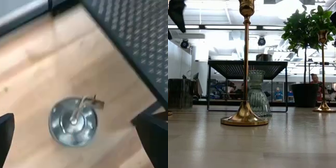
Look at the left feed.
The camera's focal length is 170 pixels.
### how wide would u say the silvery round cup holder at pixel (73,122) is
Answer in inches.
Best guess: 3.5 inches.

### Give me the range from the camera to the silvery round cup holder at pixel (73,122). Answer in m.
It's roughly 0.306 meters from the lens.

